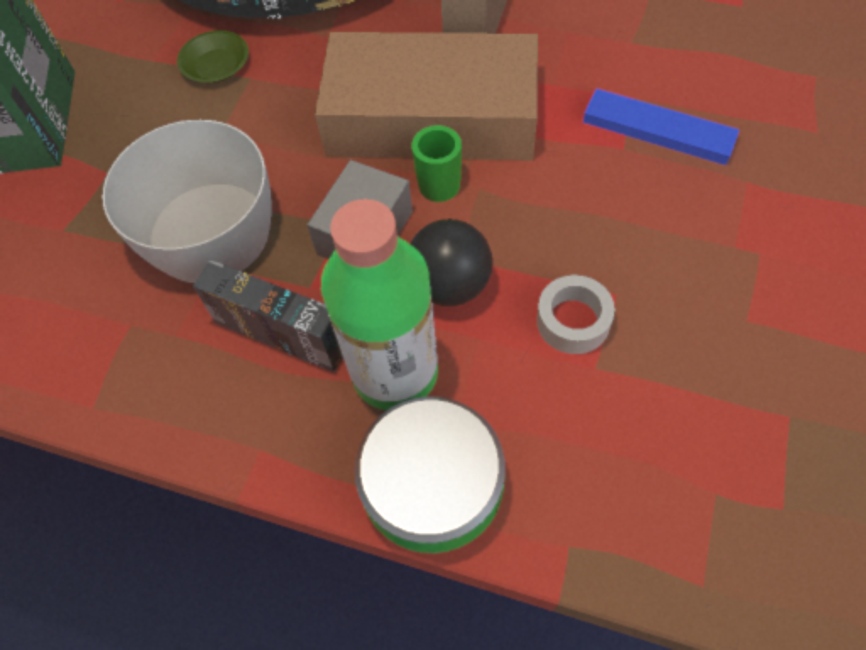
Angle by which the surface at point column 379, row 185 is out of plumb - 90°
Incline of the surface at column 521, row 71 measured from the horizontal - 0°
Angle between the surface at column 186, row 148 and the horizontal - 82°
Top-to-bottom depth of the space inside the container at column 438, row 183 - 4 centimeters
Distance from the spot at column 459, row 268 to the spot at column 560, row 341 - 8 centimeters
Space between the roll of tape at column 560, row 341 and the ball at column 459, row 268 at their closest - 3 centimeters
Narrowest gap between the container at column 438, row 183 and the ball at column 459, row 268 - 4 centimeters
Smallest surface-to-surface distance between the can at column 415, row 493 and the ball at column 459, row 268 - 7 centimeters
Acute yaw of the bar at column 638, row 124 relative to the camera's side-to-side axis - 25°
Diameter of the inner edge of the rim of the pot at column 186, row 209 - 10 centimeters
